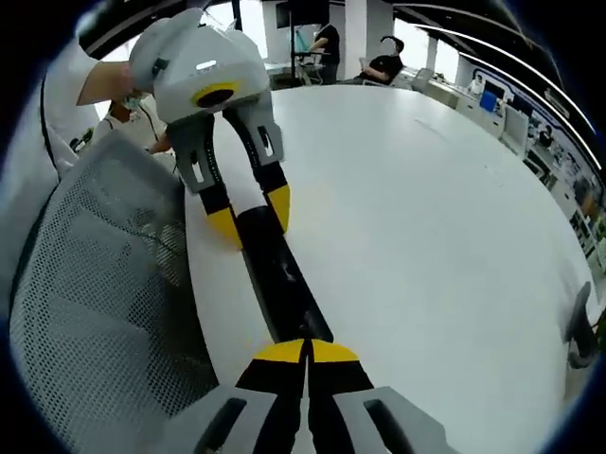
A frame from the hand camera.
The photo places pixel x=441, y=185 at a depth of 23.8 cm.
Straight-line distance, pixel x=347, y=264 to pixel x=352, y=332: 6.1 cm.
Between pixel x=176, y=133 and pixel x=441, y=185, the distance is 32.8 cm.
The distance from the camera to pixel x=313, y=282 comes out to 16.7 cm.
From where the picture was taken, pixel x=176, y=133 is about 11.3 cm away.
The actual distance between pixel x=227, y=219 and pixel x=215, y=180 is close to 3.6 cm.
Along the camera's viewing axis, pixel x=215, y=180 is 14.3 cm out.
